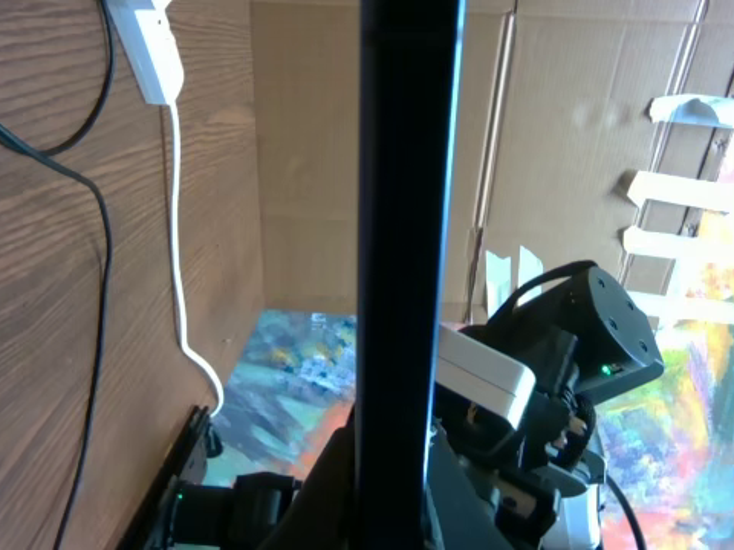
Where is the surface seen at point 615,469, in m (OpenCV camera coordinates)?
(0.637, 0.500, 1.265)

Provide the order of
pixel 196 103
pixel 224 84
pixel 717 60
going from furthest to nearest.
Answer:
pixel 717 60 > pixel 224 84 > pixel 196 103

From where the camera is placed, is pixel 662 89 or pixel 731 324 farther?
pixel 731 324

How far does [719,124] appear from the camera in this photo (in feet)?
2.861

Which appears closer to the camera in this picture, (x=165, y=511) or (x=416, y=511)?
(x=416, y=511)

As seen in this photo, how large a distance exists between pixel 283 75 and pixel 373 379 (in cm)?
91.1

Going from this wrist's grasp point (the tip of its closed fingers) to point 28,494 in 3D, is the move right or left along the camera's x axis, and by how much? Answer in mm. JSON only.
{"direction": "left", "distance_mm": 248}

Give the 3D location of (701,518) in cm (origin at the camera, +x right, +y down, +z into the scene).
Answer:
(88.6, 64.7, 130.3)

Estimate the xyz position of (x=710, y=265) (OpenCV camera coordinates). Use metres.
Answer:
(0.702, -0.020, 1.009)

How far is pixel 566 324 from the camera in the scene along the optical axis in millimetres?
251

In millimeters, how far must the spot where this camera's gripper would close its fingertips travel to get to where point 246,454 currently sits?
1276

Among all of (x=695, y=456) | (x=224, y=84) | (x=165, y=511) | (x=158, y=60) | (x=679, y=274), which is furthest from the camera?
(x=695, y=456)

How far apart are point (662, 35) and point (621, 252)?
1.296 ft

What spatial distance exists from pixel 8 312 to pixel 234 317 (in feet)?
1.729

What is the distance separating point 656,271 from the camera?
3.341 feet

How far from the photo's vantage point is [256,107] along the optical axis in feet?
2.972

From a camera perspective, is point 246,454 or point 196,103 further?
point 246,454

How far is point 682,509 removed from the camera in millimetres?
1299

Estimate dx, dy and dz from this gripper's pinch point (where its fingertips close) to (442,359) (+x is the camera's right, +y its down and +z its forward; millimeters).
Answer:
(29, -2, 89)

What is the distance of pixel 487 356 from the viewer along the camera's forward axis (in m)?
0.183

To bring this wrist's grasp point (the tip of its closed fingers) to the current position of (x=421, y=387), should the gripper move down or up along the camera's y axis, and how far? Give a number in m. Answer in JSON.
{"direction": "up", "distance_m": 0.020}

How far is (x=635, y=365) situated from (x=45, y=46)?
0.432m

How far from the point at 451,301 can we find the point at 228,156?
0.541 metres

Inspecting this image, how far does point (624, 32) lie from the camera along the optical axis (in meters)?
0.819

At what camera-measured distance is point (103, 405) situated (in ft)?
1.498

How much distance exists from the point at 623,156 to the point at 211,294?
761 millimetres

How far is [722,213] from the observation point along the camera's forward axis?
958 millimetres
